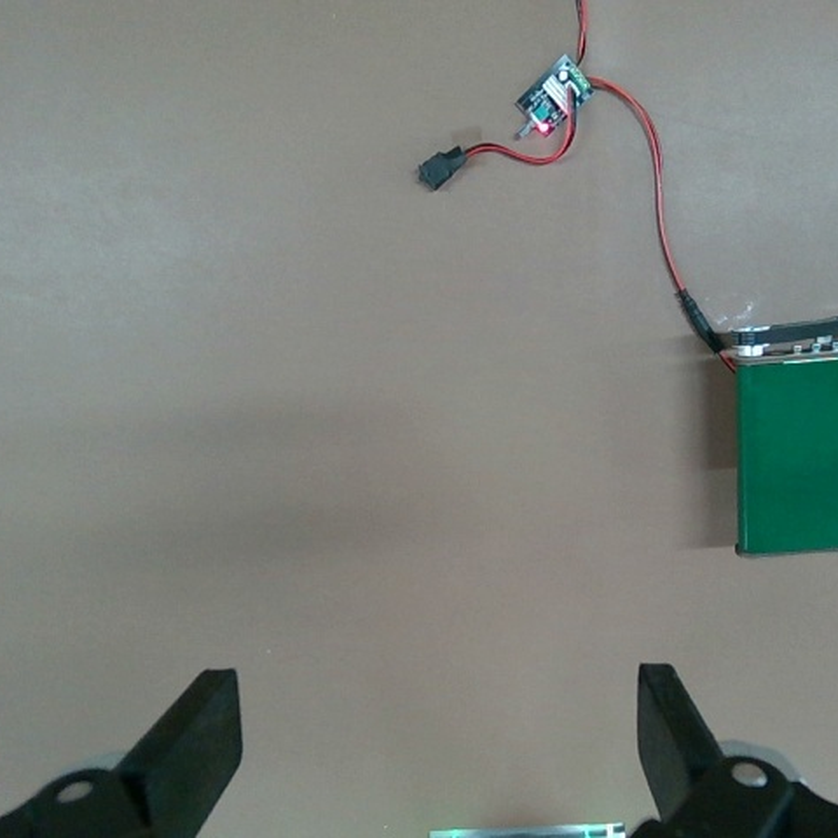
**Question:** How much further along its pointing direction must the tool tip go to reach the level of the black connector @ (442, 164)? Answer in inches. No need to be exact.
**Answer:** Around 15 inches

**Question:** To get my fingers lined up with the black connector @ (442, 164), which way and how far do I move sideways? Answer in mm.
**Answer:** Left: 24 millimeters

